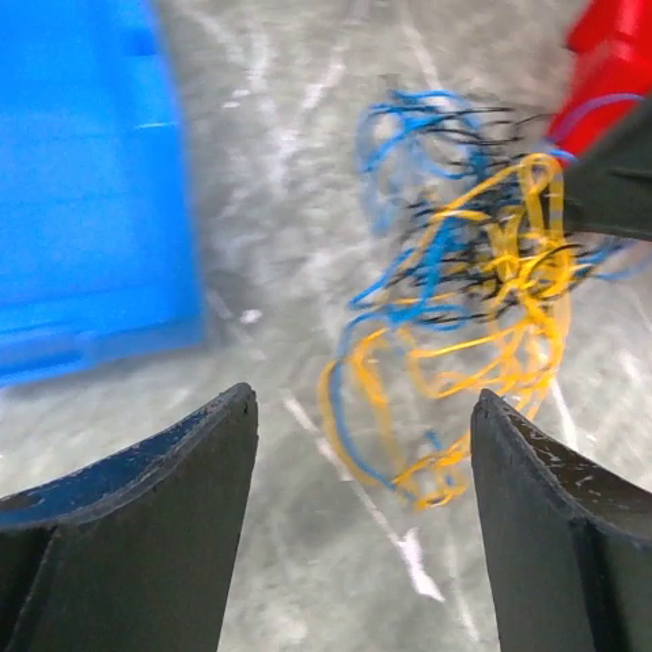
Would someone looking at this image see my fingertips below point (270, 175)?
yes

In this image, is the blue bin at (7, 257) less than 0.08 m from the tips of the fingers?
no

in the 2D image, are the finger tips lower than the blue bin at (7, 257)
yes

